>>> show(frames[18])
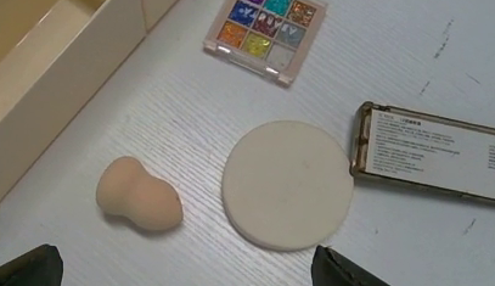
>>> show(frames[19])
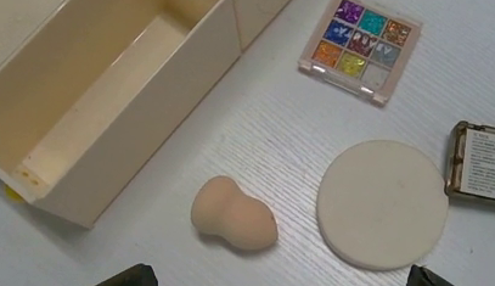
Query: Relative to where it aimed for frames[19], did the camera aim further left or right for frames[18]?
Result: Right
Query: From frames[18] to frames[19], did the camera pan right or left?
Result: Left
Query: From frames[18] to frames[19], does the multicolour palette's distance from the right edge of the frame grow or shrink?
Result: Shrink
